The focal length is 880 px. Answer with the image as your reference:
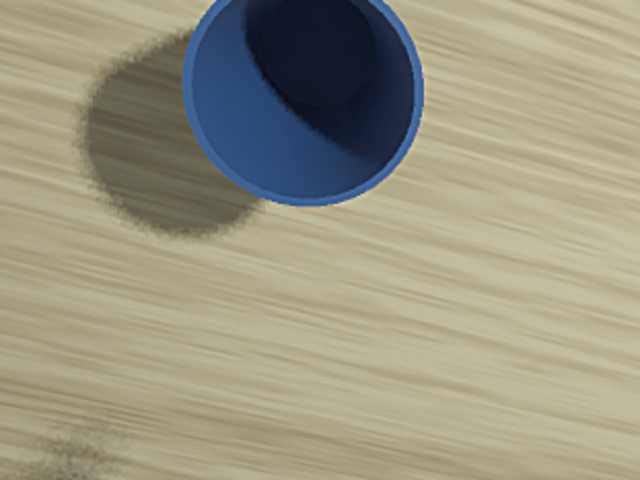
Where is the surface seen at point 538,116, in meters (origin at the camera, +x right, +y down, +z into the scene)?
(0.098, -0.056, 0.385)

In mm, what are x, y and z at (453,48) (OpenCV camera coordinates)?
(58, -83, 377)

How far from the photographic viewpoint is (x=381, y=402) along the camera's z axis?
17.30 inches

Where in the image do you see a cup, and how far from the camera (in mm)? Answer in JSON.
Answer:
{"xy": [303, 87], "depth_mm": 382}

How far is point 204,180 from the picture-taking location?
40.3 centimetres

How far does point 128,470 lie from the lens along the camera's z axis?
45.9cm

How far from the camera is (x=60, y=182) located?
40.7 cm

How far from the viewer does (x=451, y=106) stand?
1.264 feet

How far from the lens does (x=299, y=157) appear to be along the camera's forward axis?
331 mm

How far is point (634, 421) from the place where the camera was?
437 millimetres

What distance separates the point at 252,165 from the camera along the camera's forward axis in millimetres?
310
